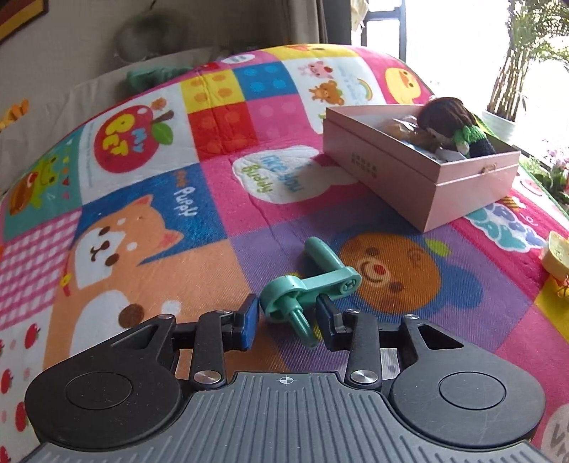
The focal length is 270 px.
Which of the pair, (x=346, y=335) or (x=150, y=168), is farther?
(x=150, y=168)

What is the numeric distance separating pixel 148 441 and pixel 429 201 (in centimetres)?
23.6

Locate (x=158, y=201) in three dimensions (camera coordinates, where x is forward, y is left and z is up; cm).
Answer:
(29.1, 15.2, 4.1)

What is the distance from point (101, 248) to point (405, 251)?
300 millimetres

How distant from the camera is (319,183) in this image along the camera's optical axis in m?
0.299

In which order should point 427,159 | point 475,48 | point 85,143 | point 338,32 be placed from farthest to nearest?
point 475,48 → point 338,32 → point 85,143 → point 427,159

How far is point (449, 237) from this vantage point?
0.716ft

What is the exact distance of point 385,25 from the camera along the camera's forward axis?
7.019 feet

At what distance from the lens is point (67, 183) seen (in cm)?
31.4

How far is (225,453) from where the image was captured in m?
0.037

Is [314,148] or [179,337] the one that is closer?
[179,337]

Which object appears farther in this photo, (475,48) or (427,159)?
(475,48)

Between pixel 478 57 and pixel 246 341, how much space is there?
267.2 centimetres

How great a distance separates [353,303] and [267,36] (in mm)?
1141

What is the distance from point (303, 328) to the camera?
0.129m

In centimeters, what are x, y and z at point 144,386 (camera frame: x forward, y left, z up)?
(5.2, 3.5, -3.8)

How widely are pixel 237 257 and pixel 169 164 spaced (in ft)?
0.786

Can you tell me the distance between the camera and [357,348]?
77mm

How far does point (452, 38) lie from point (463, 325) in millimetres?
2746

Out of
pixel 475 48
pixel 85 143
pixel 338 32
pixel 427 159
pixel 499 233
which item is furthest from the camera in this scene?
pixel 475 48

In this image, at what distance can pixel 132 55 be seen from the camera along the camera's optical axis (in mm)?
794

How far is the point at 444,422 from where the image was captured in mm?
40

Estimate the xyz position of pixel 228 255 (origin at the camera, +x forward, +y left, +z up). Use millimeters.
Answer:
(215, 47, -17)
